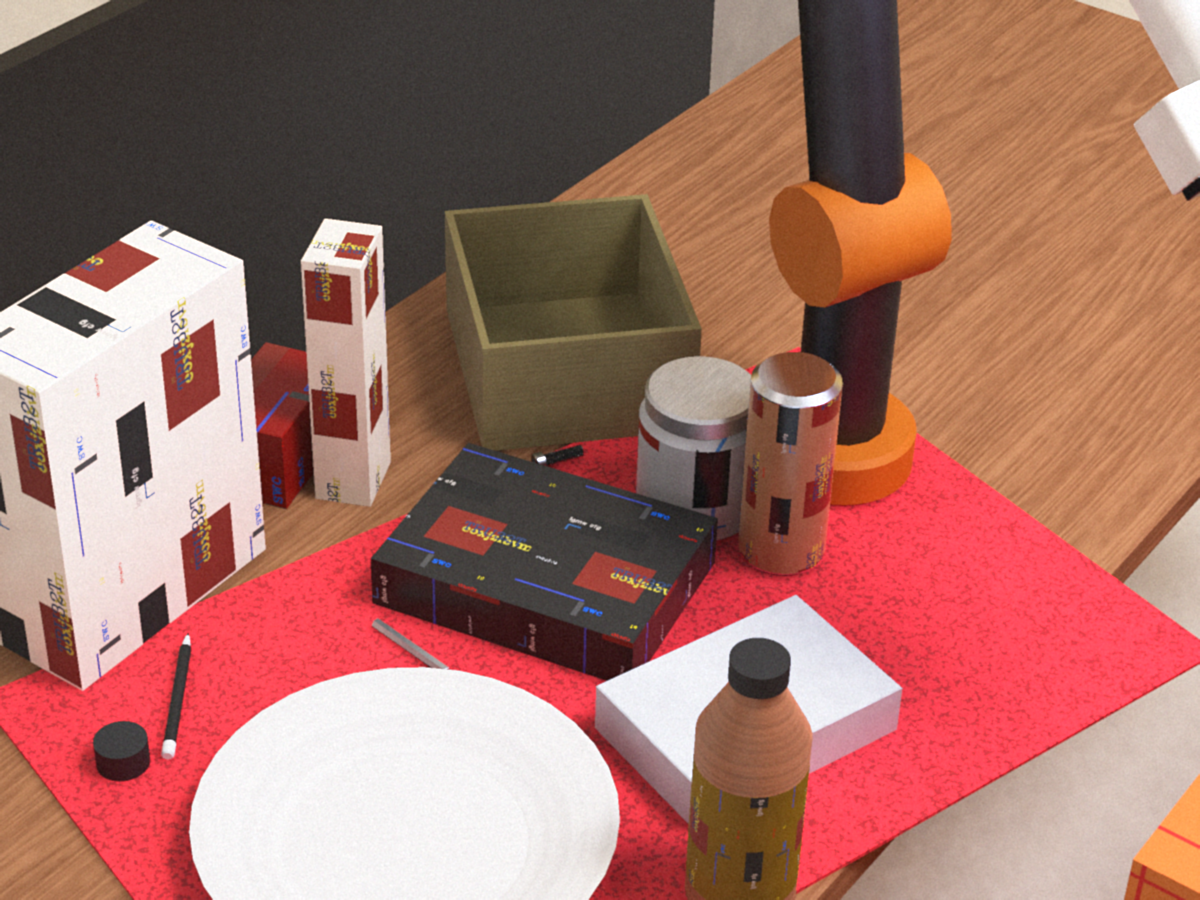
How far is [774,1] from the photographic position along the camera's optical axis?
2703 millimetres

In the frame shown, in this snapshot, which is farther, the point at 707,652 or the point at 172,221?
the point at 172,221

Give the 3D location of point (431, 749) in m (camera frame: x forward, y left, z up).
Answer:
(1.327, 0.093, -0.165)

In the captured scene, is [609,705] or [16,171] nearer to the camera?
[609,705]

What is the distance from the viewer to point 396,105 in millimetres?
1987

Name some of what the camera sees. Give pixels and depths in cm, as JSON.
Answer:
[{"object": "jar", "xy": [695, 438], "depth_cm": 143.1}, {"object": "pen", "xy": [176, 699], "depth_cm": 135.2}]

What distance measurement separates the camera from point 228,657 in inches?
54.75

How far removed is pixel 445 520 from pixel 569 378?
14.6 cm

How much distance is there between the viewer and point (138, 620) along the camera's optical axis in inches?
54.50

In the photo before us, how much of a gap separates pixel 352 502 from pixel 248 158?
0.449 m

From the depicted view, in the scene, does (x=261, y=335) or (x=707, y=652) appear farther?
(x=261, y=335)

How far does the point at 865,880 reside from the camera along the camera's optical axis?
2.161m

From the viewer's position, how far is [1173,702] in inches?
92.74

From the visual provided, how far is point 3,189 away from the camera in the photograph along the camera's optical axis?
1.655 metres

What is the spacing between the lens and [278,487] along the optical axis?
149.4cm

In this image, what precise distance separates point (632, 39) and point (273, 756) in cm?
110.9

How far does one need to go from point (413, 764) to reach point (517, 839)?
8.0cm

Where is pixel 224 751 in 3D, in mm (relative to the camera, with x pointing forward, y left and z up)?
(1295, 202, -162)
